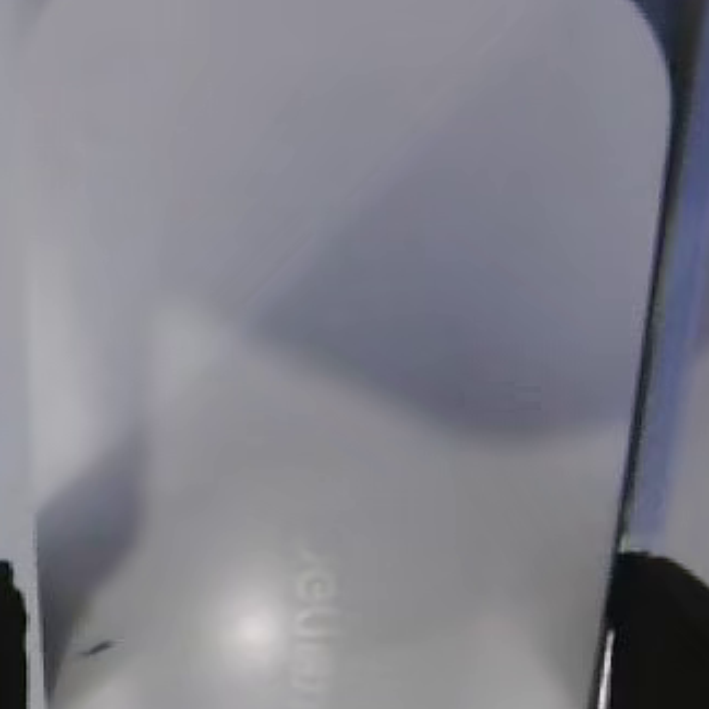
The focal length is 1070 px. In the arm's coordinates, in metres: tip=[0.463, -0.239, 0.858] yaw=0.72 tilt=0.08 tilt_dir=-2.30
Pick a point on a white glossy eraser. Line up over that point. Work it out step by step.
White glossy eraser: at (339, 424)
Where the gripper would land: (311, 628)
Offset right in the image: about 0.003 m
Offset up in the image: about 0.026 m
Image right, in the arm's axes = (cos(yaw), sin(yaw)) = (cos(0.72), sin(0.72)) = (0.752, 0.659)
Image up, in the arm's axes = (-sin(yaw), cos(yaw)) = (-0.659, 0.752)
Move = offset right * image right + offset up * image up = 0.003 * (0.752, 0.659) + 0.026 * (-0.659, 0.752) = (-0.015, 0.022) m
Target = tip + move = (0.463, -0.239) + (-0.015, 0.022) = (0.448, -0.217) m
Length of the move = sqrt((-0.015)^2 + 0.022^2) = 0.027 m
Lined up to begin with (within 0.02 m)? 0.027 >= 0.02, so no
